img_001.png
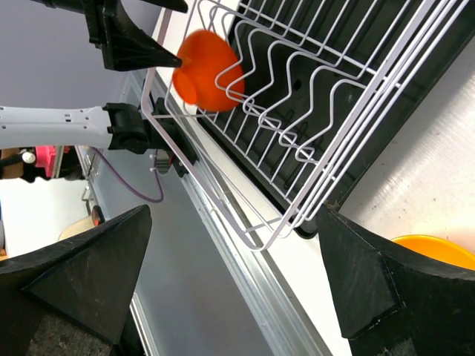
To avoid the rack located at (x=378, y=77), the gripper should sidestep left.
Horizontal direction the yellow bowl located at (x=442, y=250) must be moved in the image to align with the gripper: left.
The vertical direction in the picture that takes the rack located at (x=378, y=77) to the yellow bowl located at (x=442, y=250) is down.
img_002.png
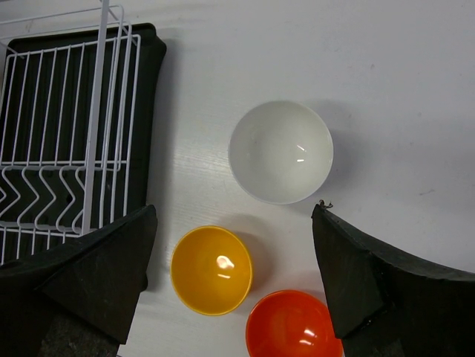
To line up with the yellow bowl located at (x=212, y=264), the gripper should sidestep left.
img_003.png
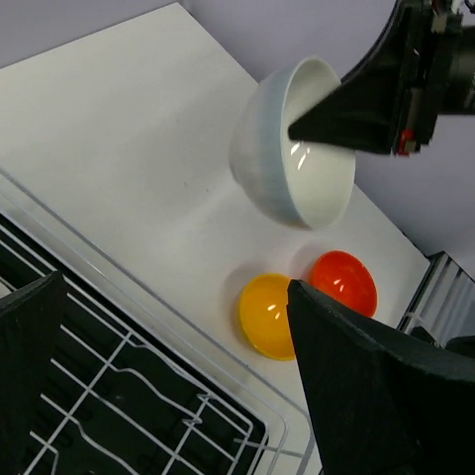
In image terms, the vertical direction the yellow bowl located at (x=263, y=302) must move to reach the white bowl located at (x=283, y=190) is up.
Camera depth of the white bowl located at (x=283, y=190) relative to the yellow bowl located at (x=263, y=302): closer.
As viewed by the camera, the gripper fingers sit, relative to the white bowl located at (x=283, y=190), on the left.
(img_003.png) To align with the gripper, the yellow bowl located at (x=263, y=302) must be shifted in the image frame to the left.
